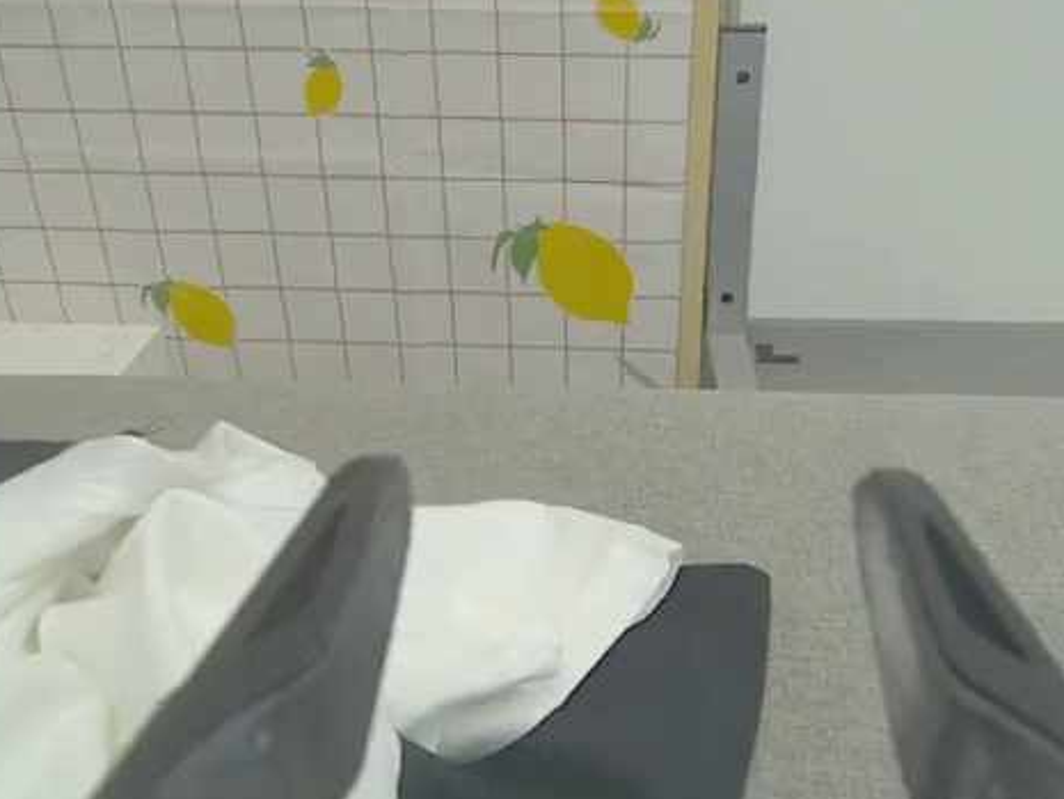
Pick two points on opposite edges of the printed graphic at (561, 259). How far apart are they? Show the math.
Physical span ≈ 11.0 cm
Opposite edges: (513, 229), (631, 303)
Apparent span = √((631 - 513)² + (303 - 229)²) = 139 px
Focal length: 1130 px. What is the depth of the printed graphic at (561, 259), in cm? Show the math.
Depth = focal length × physical span / apparent span = 1130 × 11.0 / 139 = 89.4 cm
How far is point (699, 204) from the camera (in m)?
0.856
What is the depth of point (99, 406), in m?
0.422
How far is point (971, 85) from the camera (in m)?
0.974
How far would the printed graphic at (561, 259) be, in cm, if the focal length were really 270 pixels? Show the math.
Depth = focal length × physical span / apparent span = 270 × 11.0 / 139 = 21.4 cm
